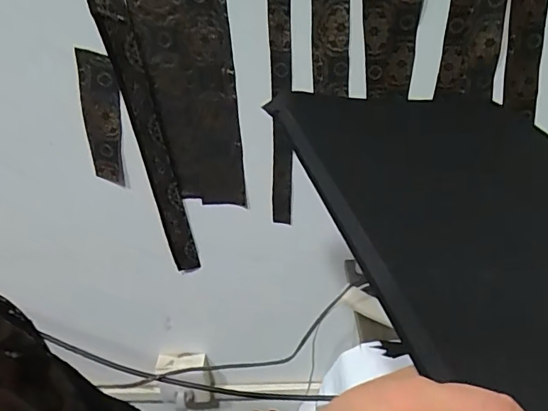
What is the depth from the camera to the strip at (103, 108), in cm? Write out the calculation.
Edge pixels: (96, 52), (111, 182)
Real size across the view ~ 16.9 cm
Size in the image = sqrt((111 - 96)**2 + (182 - 52)**2) = 131 px
Focal length ~ 490 px
Depth = focal length * real size / size in the image = 490 * 16.9 / 131 = 63.2 cm
